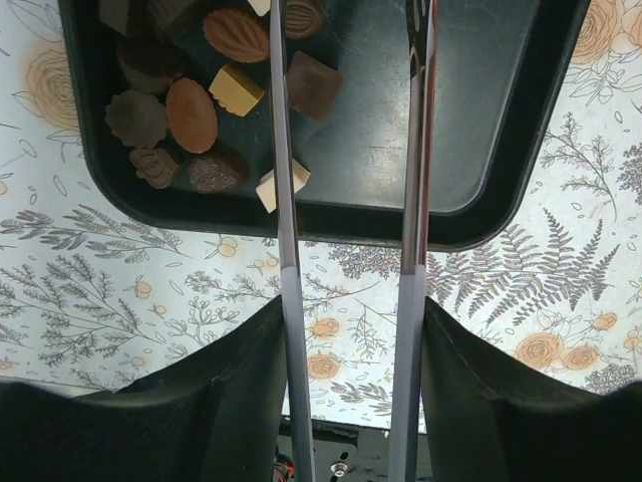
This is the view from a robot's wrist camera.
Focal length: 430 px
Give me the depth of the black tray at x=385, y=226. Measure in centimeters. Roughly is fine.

26

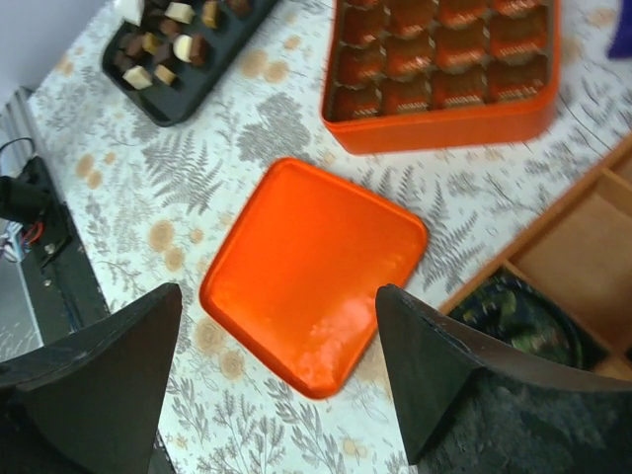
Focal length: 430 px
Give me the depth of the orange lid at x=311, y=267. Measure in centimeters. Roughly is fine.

41

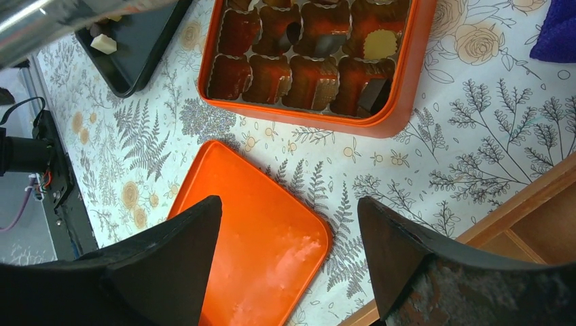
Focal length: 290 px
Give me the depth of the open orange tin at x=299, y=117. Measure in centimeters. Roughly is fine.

22

